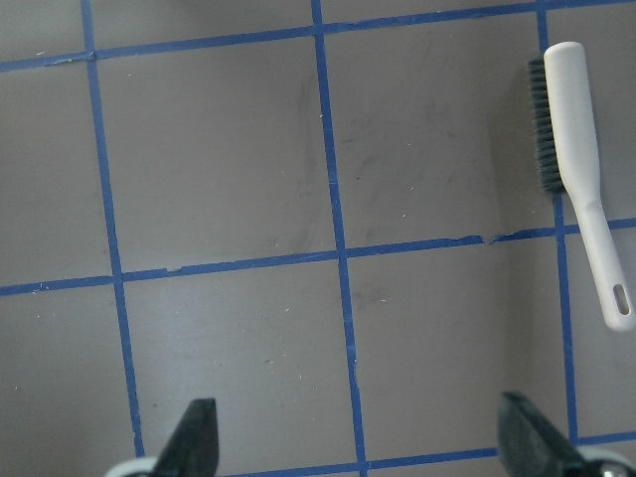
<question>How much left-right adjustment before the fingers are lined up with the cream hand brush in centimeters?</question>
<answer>Right: 22.9 cm.</answer>
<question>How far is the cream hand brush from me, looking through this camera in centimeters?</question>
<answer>Approx. 43.7 cm.</answer>
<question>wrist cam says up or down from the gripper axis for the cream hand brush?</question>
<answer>Up.</answer>
